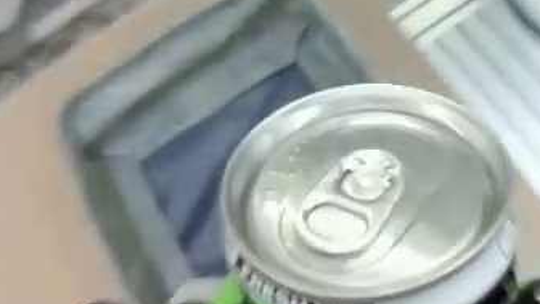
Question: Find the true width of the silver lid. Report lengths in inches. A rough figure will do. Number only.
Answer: 2

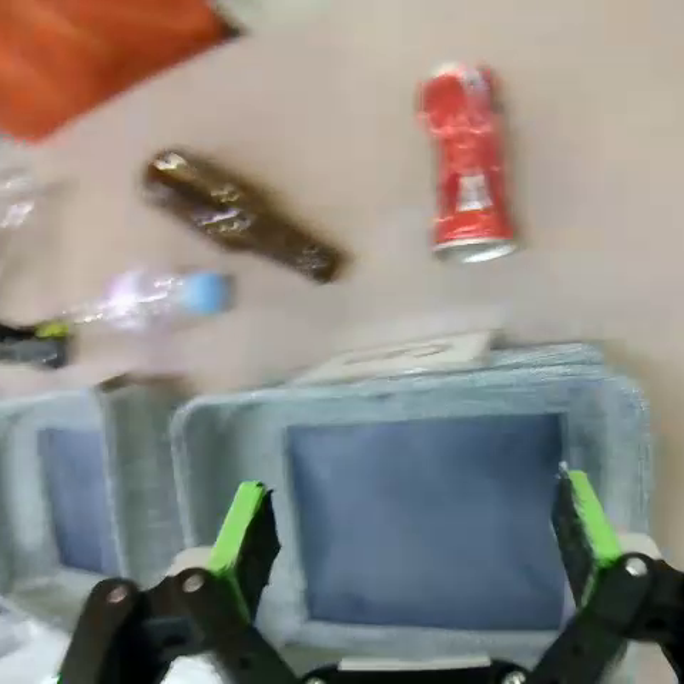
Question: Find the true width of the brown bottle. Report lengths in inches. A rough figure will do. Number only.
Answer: 2

